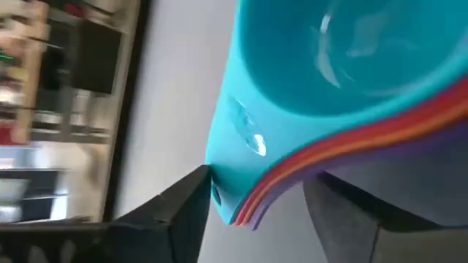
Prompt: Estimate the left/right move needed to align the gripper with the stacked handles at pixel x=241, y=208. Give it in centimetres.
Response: 0.8 centimeters to the left

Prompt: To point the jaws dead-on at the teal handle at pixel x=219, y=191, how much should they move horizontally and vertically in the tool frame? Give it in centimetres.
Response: 1.7 centimeters to the left, 0.3 centimeters down

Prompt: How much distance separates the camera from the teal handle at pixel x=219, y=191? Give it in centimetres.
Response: roughly 10.2 centimeters

